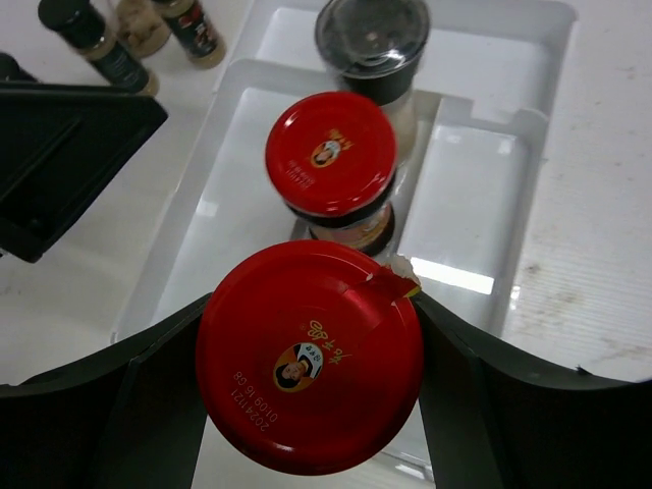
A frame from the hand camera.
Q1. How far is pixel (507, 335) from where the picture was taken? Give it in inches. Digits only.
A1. 11.5

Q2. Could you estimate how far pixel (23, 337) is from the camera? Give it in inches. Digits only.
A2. 13.9

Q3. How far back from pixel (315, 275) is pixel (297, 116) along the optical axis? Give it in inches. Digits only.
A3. 3.8

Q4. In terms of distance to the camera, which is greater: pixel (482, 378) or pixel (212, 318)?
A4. pixel (212, 318)

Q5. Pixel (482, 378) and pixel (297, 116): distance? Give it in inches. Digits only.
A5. 6.5

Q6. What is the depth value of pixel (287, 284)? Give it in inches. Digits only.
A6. 4.2

